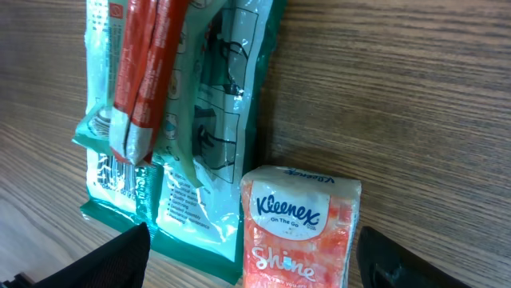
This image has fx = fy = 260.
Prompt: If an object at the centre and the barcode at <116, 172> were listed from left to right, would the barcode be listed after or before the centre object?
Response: before

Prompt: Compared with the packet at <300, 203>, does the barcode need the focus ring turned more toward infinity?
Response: yes

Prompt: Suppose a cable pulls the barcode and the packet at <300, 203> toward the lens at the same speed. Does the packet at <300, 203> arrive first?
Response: yes

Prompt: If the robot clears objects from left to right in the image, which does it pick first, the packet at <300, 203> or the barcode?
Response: the barcode

